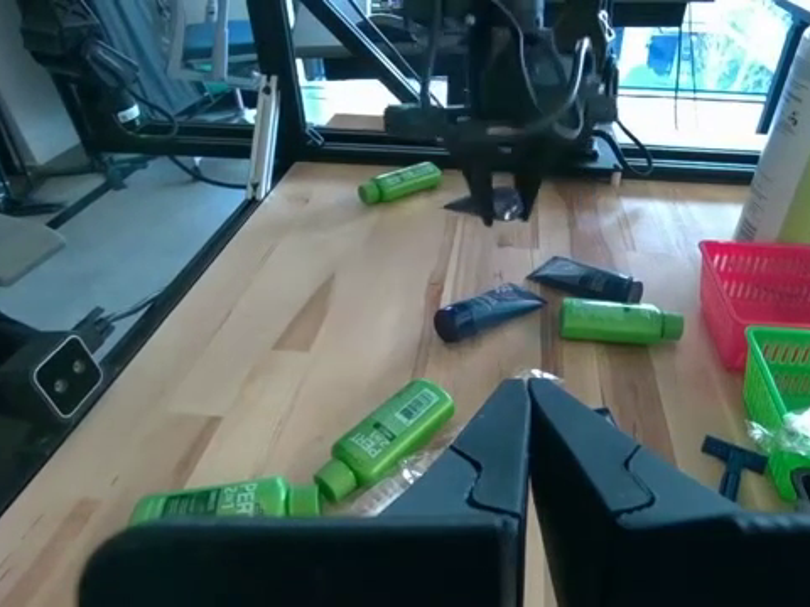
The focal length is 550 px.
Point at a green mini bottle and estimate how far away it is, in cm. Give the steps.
Pixel: (596, 321)
Edges: (560, 318), (681, 327)
Apparent size = sqrt((681 - 560)^2 + (327 - 318)^2) = 121 px
Real size: about 9.7 cm
Depth = focal length * real size / apparent size = 550 * 9.7 / 121 = 44.1 cm
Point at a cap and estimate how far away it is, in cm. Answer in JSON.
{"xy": [333, 478], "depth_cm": 31.5}
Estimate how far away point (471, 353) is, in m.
0.43
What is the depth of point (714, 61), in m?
3.06
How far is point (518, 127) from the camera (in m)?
0.38
